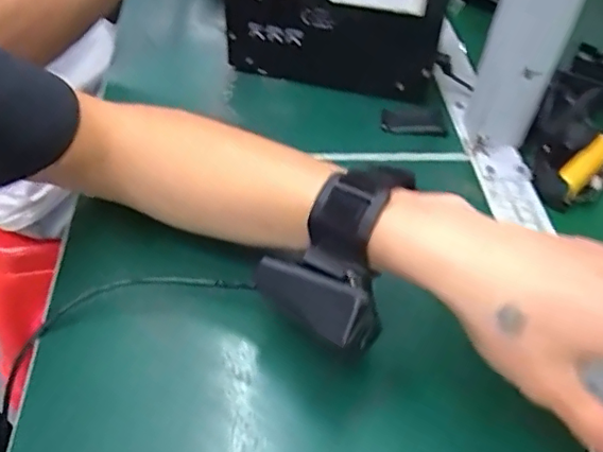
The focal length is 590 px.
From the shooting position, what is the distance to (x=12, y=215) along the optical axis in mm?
705

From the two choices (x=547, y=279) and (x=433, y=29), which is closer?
(x=547, y=279)

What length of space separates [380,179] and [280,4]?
23.8 cm

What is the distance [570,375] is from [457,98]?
12.72 inches

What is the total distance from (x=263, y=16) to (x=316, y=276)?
275 millimetres

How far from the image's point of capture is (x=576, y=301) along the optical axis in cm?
25.9

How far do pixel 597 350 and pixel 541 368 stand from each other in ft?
0.082

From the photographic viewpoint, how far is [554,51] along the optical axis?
3.615 feet

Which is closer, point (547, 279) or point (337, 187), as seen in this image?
point (547, 279)

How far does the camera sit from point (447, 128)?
493 millimetres

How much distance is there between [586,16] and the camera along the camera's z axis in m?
0.902

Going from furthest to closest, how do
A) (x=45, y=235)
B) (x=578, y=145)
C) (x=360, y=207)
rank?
(x=45, y=235) → (x=578, y=145) → (x=360, y=207)

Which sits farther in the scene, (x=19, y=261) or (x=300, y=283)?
(x=19, y=261)

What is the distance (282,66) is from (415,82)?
11.5 centimetres

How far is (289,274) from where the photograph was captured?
0.314m

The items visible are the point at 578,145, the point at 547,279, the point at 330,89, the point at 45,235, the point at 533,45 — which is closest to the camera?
the point at 547,279

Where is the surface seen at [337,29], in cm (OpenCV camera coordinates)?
(2.9, -16.1, 48.6)

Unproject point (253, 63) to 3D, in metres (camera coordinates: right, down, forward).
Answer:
(-0.043, -0.143, 0.524)

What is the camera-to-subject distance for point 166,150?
346 mm

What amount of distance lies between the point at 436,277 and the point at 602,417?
96mm

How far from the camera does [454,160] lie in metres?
0.463

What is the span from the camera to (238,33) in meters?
0.513

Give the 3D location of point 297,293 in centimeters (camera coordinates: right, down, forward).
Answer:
(-0.2, 3.5, 30.9)
